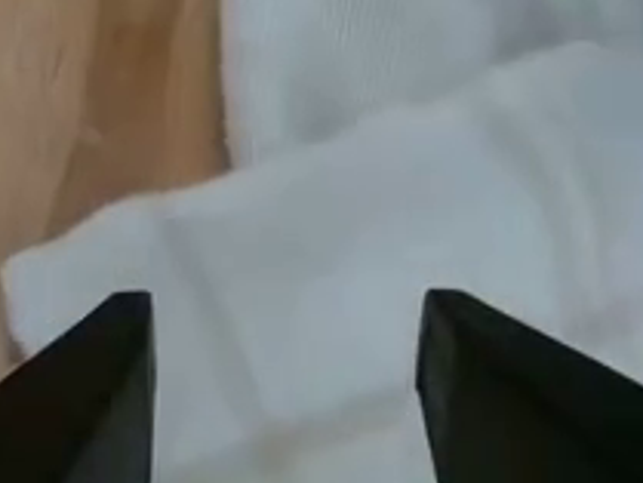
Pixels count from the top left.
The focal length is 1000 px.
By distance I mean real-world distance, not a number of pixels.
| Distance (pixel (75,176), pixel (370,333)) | 2.6 in |
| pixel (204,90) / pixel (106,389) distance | 5.7 in |
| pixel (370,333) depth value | 8.1 in |
